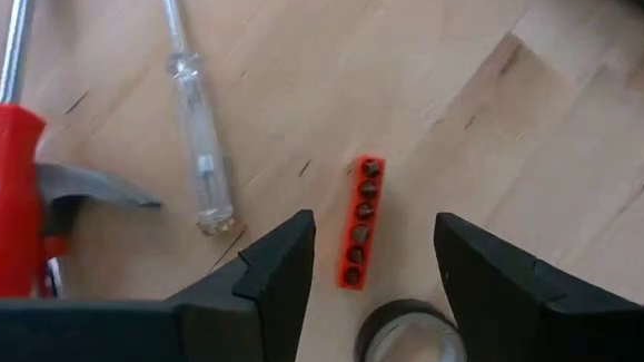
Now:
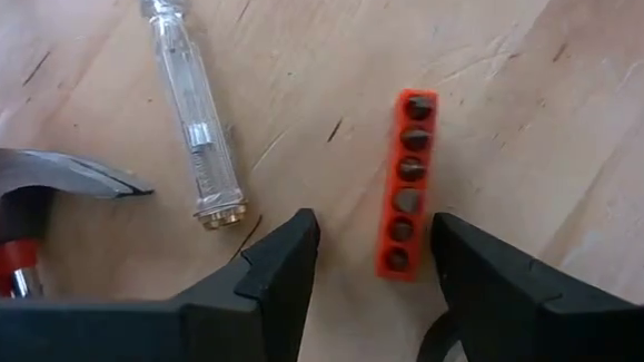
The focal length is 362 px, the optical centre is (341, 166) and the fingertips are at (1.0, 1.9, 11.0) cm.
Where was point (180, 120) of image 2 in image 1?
[192, 152]
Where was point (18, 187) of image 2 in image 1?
[64, 195]
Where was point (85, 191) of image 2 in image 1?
[115, 201]
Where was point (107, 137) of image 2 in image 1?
[130, 160]
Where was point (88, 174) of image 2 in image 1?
[119, 188]
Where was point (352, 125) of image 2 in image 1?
[317, 165]
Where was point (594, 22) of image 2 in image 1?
[494, 102]
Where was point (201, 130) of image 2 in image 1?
[208, 161]
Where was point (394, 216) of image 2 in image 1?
[351, 244]
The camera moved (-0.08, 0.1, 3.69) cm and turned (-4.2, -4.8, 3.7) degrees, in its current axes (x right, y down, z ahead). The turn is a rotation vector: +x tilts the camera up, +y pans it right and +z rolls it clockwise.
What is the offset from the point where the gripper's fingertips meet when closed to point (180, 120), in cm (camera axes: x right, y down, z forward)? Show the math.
In image 1: (192, 152)
Lens distortion: small
Without the rotation = (192, 152) rotated by (4.2, 4.8, -3.7) degrees = (224, 135)
Parallax in x = 224 - 180 = 44 px
Pixels from centre = 224 - 341 = -117 px
Depth = (focal length * move right - pixels from centre * move ahead) / parallax = (362 * (-0.08) - (-117) * 3.69) / 44 = (-28.96 - (-431.73)) / 44 = 402.77 / 44 = 9.2 cm
Right of the camera = (x - centre x) * depth / focal length = (180 - 341) * 9.2 / 362 = -4.1 cm
Down from the camera = (y - centre y) * depth / focal length = (120 - 166) * 9.2 / 362 = -1.2 cm
From the fingertips = (right, down, depth) - fingertips = (-4.1, -1.2, 9.2) - (1.0, 1.9, 11.0) = (-5.1, -3.1, -1.8) cm
Between the fingers? no
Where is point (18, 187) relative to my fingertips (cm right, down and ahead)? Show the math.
In image 1: (64, 195)
Lens distortion: small
Without the rotation = (64, 195) rotated by (4.2, 4.8, -3.7) degrees = (112, 183)
Parallax in x = 112 - 18 = 94 px
Pixels from centre = 112 - 341 = -229 px
Depth = (focal length * move right - pixels from centre * move ahead) / parallax = (362 * (-0.08) - (-229) * 3.69) / 94 = (-28.96 - (-845.01)) / 94 = 816.05 / 94 = 8.7 cm
Right of the camera: about -7.9 cm
Down from the camera: about 0.5 cm
From the fingertips = (right, down, depth) - fingertips = (-7.9, 0.5, 8.7) - (1.0, 1.9, 11.0) = (-8.9, -1.4, -2.3) cm
Between the fingers? no
